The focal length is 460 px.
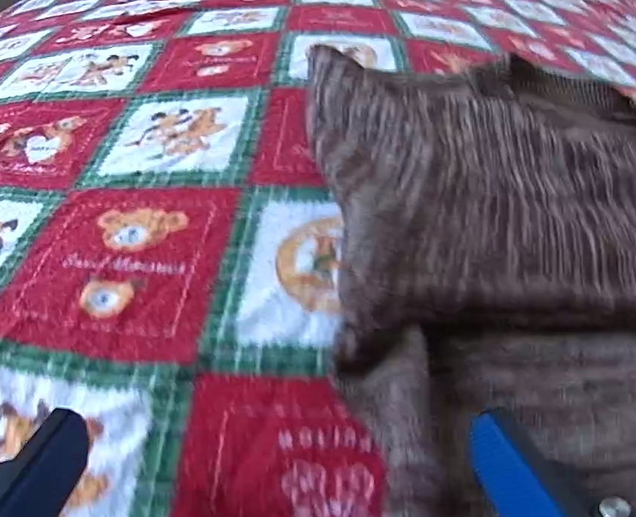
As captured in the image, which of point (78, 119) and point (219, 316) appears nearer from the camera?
point (219, 316)

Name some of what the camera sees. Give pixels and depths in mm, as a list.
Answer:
- sweater [553, 234]: 178 mm

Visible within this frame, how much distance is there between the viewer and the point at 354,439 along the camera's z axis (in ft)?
0.420

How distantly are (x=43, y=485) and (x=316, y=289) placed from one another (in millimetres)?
114

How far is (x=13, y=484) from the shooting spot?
0.213ft

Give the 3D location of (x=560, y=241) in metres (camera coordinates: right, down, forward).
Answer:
(0.103, -0.008, 0.176)

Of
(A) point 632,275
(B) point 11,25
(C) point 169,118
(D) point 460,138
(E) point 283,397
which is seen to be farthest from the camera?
(B) point 11,25

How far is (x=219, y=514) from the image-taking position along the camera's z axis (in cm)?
11.0

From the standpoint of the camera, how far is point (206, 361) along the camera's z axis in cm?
14.4

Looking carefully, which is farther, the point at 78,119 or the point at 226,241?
the point at 78,119

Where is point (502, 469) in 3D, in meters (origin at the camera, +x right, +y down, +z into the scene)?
(0.043, 0.047, 0.090)

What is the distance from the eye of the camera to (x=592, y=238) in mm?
178

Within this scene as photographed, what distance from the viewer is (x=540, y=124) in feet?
0.781

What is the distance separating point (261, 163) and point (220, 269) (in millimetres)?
71

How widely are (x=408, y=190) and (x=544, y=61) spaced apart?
28.7 cm

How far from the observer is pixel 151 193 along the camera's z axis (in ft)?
0.672

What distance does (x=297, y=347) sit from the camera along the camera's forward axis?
150 millimetres
